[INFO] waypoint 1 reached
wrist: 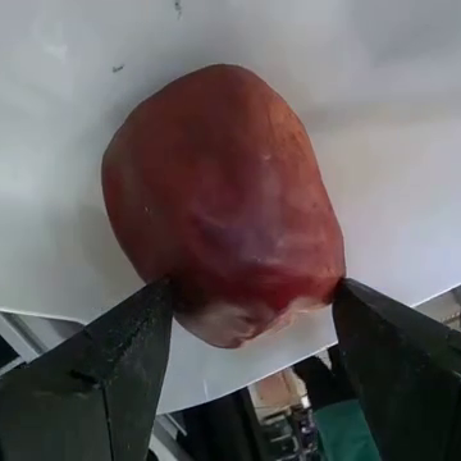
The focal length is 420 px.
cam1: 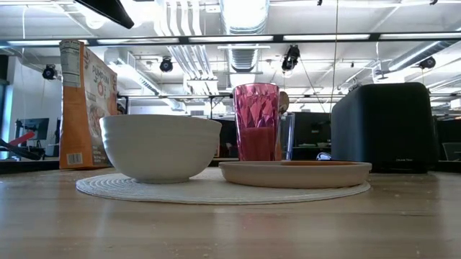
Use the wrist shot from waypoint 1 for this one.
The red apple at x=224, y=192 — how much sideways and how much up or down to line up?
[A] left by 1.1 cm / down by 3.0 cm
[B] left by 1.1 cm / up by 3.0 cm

B

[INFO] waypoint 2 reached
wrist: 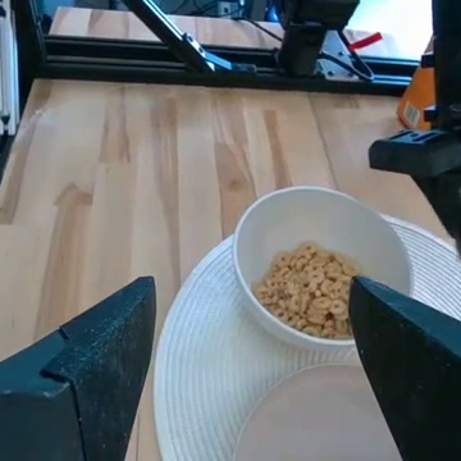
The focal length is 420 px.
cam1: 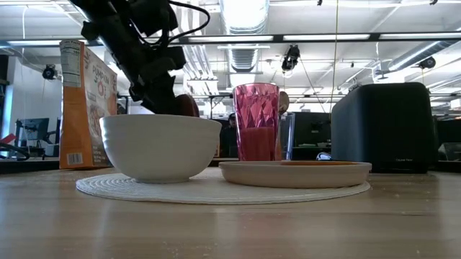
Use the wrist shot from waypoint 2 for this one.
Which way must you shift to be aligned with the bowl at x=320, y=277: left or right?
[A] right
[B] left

A

